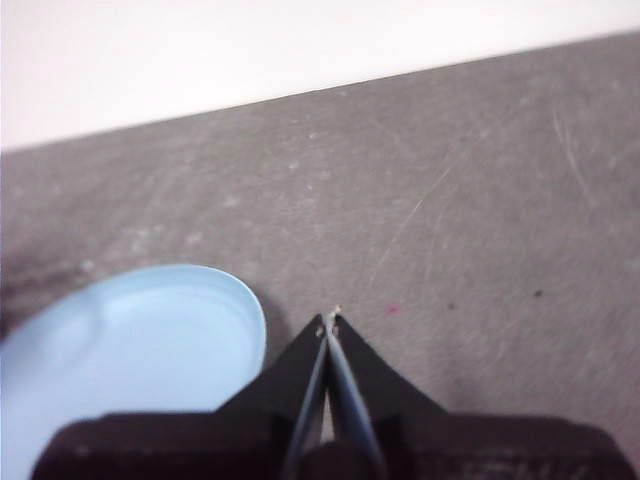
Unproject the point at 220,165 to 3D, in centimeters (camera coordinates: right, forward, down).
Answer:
(-13.3, 55.9, -9.1)

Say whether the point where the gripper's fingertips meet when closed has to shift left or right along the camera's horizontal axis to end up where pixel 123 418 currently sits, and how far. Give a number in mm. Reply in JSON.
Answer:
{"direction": "left", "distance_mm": 25}

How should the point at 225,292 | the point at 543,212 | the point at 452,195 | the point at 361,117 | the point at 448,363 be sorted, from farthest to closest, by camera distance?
the point at 361,117 → the point at 452,195 → the point at 543,212 → the point at 225,292 → the point at 448,363

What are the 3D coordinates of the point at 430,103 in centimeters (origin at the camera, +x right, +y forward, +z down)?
(13.2, 58.2, -17.4)

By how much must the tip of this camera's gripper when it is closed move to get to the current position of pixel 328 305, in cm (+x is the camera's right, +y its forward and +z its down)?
(0.0, 18.0, 2.1)

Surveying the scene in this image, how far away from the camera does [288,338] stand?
29.7 centimetres

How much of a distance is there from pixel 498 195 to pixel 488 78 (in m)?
0.304

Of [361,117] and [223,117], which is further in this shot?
[223,117]

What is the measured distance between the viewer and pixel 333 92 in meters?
0.711

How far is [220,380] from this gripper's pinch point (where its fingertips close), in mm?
168

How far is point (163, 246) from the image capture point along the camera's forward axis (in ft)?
1.398

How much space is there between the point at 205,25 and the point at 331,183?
402 mm

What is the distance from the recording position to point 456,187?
40.2 centimetres

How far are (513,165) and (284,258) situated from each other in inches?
8.84

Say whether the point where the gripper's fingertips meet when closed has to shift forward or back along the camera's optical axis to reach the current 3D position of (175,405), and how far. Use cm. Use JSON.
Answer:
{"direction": "forward", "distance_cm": 13.5}

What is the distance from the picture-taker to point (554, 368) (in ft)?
0.783

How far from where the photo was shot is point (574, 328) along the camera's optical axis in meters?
0.256

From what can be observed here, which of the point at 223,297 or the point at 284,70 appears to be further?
the point at 284,70

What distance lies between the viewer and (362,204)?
1.356 feet

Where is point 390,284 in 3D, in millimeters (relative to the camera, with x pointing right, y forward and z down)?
(44, 317, 32)

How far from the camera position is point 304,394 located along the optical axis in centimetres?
8.5

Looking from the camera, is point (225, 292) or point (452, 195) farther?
point (452, 195)

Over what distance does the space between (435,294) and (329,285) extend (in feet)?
0.251

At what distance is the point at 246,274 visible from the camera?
364 millimetres

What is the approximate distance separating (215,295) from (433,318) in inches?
6.12

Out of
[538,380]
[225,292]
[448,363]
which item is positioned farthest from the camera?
[225,292]

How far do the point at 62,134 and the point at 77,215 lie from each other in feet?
1.226
